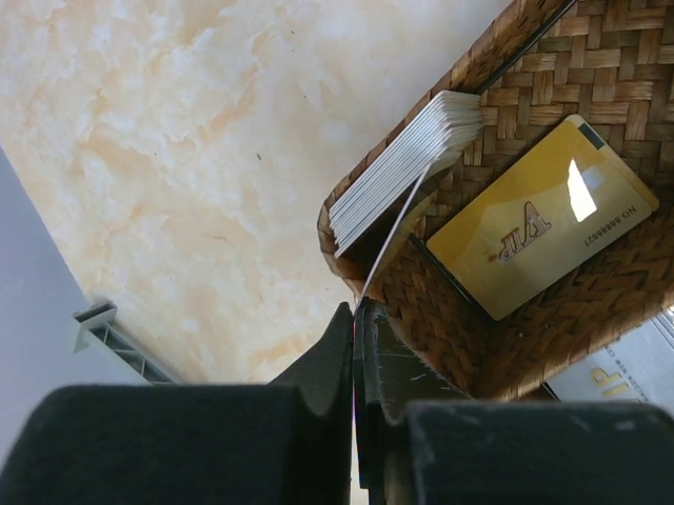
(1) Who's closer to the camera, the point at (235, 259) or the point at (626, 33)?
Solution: The point at (626, 33)
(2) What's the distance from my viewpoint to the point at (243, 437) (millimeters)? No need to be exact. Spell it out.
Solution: Thirty-two millimetres
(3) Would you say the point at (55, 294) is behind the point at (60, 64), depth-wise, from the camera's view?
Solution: Yes
